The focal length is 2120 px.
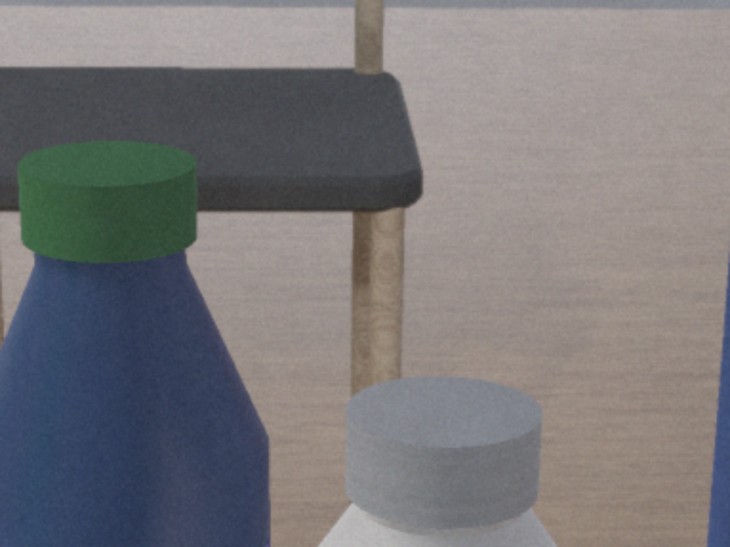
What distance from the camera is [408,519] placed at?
0.313m

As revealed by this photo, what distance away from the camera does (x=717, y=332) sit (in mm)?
2757

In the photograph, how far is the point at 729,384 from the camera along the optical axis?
21.97 inches

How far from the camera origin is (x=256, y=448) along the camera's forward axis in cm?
36.8

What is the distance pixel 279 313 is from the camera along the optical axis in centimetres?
280.7
